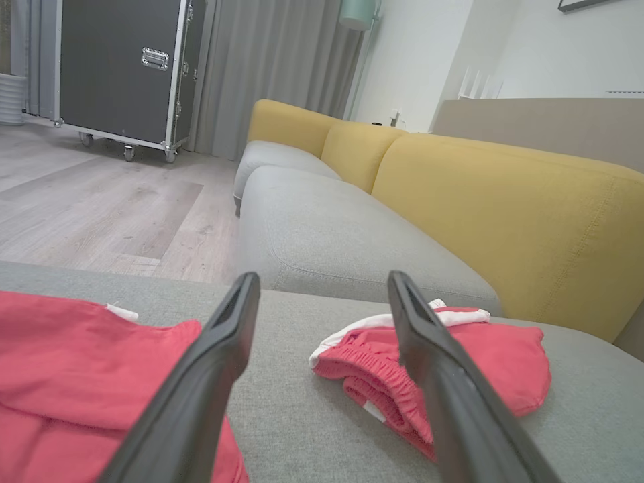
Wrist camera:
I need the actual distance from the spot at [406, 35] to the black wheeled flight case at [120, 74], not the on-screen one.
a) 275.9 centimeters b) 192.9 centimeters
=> b
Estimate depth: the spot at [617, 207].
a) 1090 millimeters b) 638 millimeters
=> b
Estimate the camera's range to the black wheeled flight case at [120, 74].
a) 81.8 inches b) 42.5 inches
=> a
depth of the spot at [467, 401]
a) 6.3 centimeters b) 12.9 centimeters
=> a
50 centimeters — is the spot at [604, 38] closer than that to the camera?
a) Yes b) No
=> b
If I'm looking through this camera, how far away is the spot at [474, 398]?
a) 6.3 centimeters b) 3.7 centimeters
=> a
